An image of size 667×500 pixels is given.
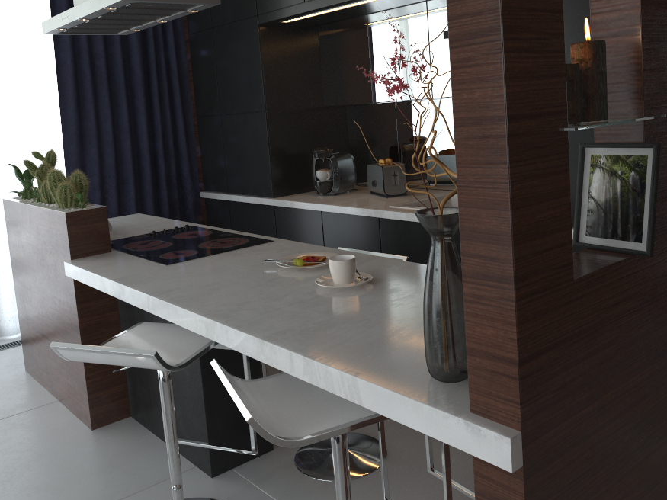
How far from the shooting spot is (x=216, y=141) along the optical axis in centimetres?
478

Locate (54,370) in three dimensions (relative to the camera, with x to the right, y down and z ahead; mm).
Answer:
(-1353, 577, 3356)

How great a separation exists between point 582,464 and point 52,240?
250cm

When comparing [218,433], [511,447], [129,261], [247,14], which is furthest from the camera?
[247,14]

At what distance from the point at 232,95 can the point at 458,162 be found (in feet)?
11.8

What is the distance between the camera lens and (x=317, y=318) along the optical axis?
6.00 ft

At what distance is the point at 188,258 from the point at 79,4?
1.27 m

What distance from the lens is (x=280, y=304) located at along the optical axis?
1.99m

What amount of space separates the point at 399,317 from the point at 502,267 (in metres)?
0.70

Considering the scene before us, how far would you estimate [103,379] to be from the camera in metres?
3.04

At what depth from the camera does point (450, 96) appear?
12.0ft

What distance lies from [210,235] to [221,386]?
2.85 ft

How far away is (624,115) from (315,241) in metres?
2.83

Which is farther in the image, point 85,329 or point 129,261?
point 85,329

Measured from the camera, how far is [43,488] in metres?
2.61

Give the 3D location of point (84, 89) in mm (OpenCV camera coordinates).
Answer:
(-1684, -1082, 4475)

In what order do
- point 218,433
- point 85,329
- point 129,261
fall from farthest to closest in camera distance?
point 85,329 > point 129,261 > point 218,433

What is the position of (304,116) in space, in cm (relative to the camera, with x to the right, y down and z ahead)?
(-19, -89, 443)

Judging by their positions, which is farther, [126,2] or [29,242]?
[29,242]

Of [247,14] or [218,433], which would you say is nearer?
[218,433]

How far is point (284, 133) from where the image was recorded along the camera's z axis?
434 centimetres

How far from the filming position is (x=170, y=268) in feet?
8.42

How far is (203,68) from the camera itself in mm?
4729
